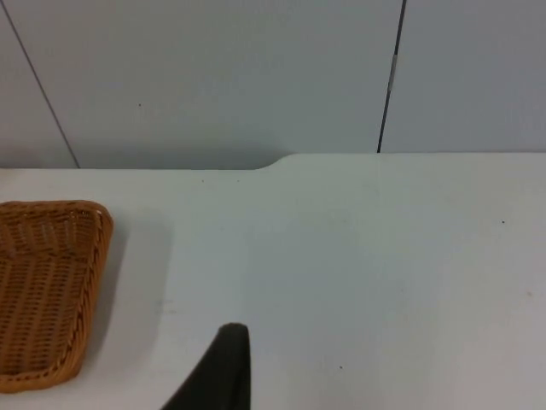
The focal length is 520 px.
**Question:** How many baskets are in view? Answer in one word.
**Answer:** One

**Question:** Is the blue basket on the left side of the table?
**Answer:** The basket on the left is brown, not blue.

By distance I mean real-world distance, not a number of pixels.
**Question:** Tell me the distance between the spot at pixel 322,342 and the spot at pixel 63,264.
**Answer:** About 11.4 inches.

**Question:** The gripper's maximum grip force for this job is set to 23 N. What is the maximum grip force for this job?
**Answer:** 23 N

**Question:** For this image, determine the depth of the basket at pixel 51,282.
**Answer:** About 21.8 inches.

**Question:** Between the spot at pixel 265,364 and the spot at pixel 279,159, which is further from where the shot was taken?
**Answer:** The spot at pixel 279,159.

**Question:** how far is the spot at pixel 396,388 from the basket at pixel 51,282 in real life
**Answer:** About 14.3 inches.

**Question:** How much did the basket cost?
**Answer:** Can't tell from the photo.

